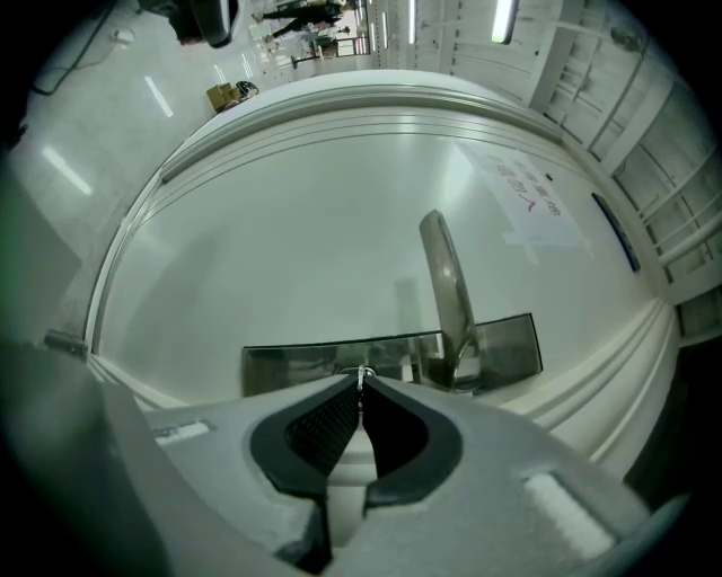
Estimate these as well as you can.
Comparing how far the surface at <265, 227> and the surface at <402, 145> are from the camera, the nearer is the surface at <265, 227>.
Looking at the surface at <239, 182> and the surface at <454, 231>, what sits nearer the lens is the surface at <454, 231>.
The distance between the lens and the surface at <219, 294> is 18.9 centimetres.
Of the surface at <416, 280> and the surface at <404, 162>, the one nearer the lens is the surface at <416, 280>.
